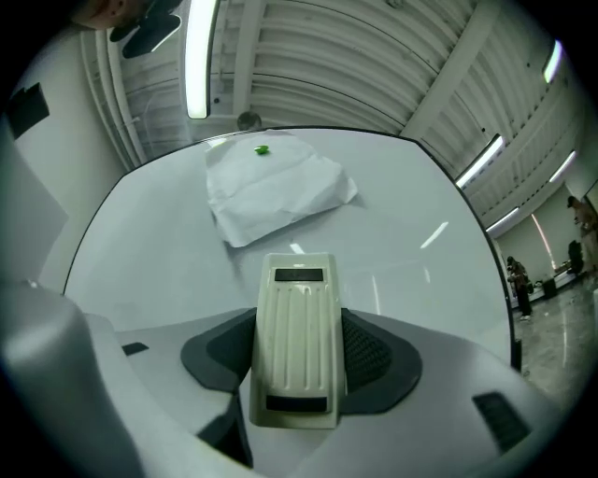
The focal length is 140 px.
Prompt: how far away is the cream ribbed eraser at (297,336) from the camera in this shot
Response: Estimated at 7 cm.

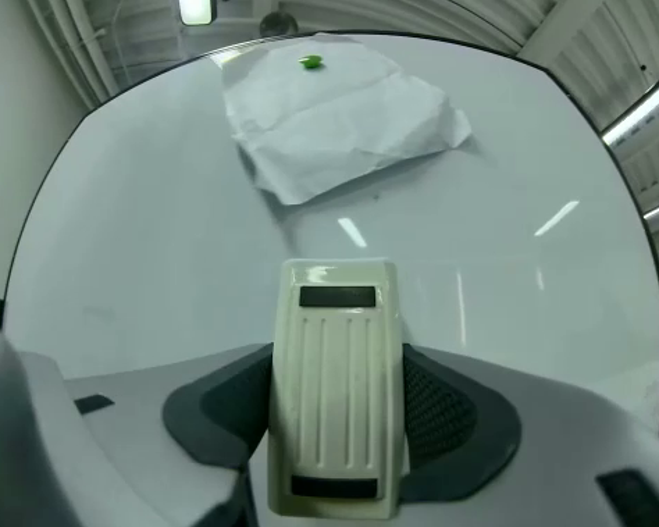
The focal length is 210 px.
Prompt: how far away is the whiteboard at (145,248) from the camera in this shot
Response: Estimated at 15 cm.

